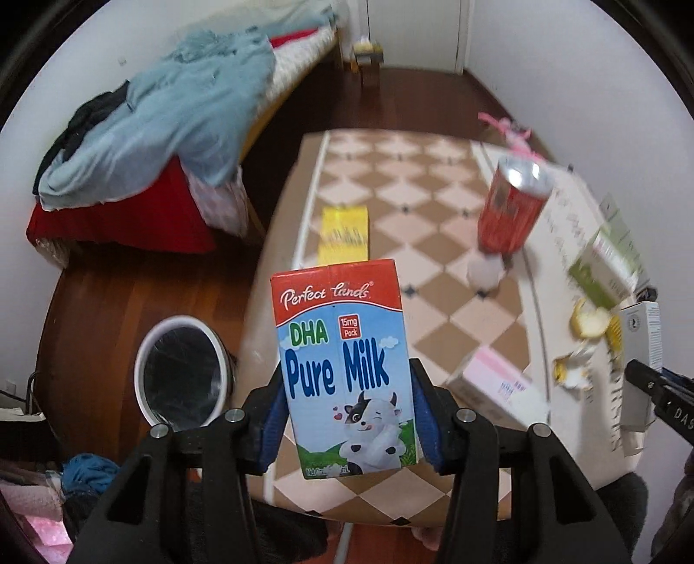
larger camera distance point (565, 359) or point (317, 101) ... point (317, 101)
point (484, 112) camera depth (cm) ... 126.2
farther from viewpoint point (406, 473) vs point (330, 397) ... point (406, 473)
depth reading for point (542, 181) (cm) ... 19.4
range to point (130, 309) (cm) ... 80.5
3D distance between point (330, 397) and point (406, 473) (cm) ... 17.7
